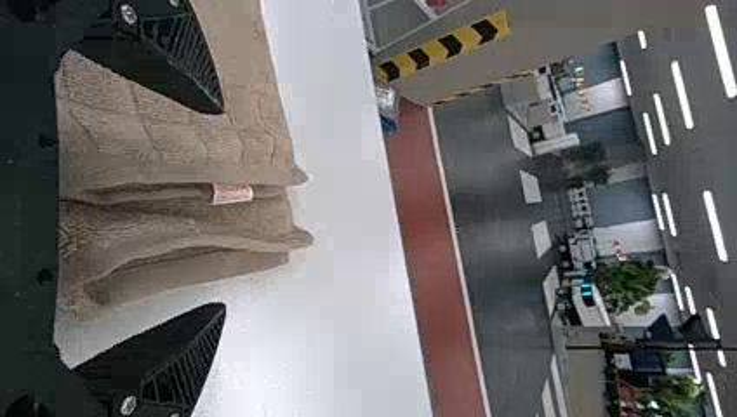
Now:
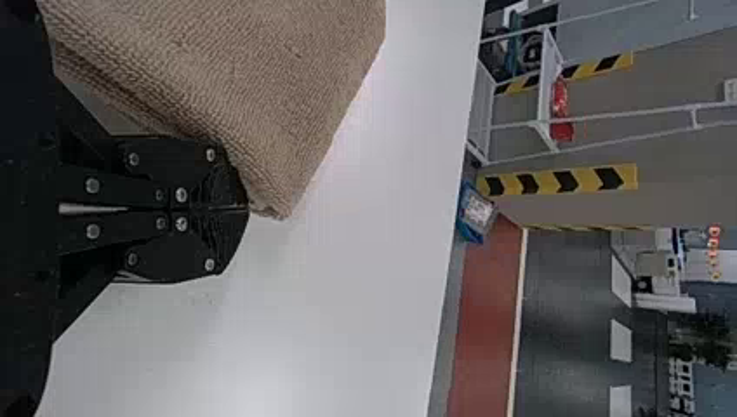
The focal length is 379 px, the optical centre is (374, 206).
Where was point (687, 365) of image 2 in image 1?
[581, 191]
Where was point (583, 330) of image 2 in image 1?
[499, 186]
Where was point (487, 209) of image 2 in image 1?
[390, 93]
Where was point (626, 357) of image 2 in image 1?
[537, 198]
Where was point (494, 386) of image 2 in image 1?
[442, 250]
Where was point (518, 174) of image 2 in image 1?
[409, 51]
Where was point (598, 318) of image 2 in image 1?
[509, 173]
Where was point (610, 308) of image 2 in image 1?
[517, 161]
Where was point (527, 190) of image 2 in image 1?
[420, 64]
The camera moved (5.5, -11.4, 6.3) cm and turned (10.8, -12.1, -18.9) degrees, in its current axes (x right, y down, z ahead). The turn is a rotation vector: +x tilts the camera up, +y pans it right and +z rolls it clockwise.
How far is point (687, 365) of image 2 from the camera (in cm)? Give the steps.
Match in image 1: (581, 191)
Lens distortion: small
Corrected for the turn = (581, 191) rotated by (-10.8, 12.1, 18.9) degrees = (687, 362)
Parallax in y = 362 - 365 = -3 px, too small to triangulate
Depth: about 1040.4 cm
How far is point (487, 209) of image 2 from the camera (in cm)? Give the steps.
Match in image 1: (390, 93)
Lens distortion: small
Corrected for the turn = (390, 93) rotated by (-10.8, 12.1, 18.9) degrees = (494, 188)
Parallax in y = 188 - 209 = -21 px
Pixels from centre = 188 - 206 = -18 px
Depth = (focal length * move down - pixels from centre * move ahead) / parallax = (379 * (-11.4) - (-18) * 6.3) / (-21) = (-4320.6 - (-113.4)) / (-21) = -4207.2 / (-21) = 200.3 cm
